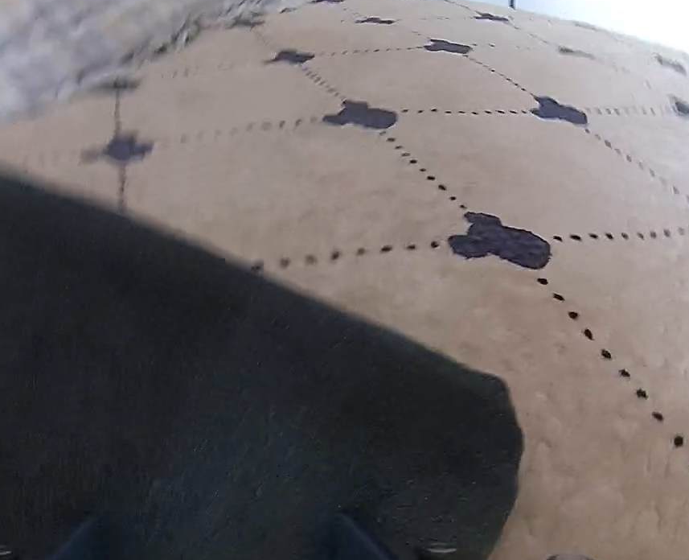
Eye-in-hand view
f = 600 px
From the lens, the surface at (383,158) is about 0.429 metres away.
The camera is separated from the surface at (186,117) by 0.520 metres.
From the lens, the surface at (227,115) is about 0.517 metres away.
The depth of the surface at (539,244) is 0.338 metres.
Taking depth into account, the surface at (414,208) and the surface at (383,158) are 0.080 metres apart.
